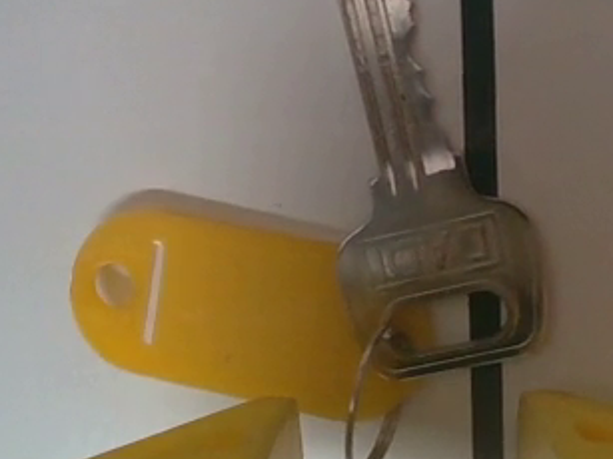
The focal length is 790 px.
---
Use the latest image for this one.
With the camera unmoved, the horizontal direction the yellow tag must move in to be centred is right.
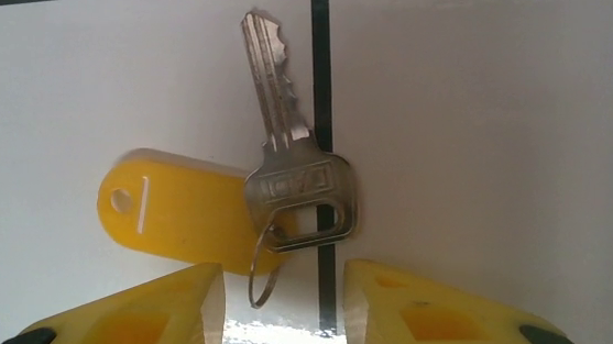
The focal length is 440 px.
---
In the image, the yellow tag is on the left.
